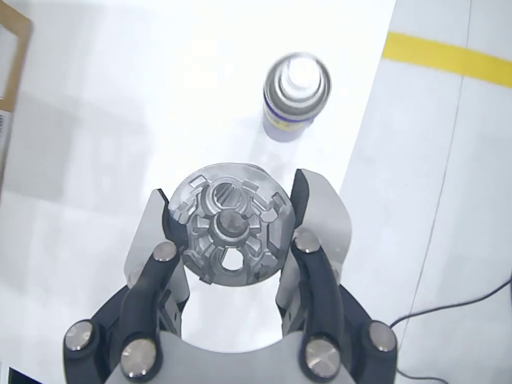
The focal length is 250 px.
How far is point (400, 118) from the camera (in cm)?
73.6
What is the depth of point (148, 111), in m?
0.26
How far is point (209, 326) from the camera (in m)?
0.26
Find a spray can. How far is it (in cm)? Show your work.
Position in the image: (297, 98)
Endpoints: (269, 69), (319, 113)
Size in pixels = sqrt((319 - 269)^2 + (113 - 69)^2) = 67 px
Physical size ≈ 4.3 cm
Distance = focal length * physical size / size in pixels = 250 * 4.3 / 67 = 16.0 cm
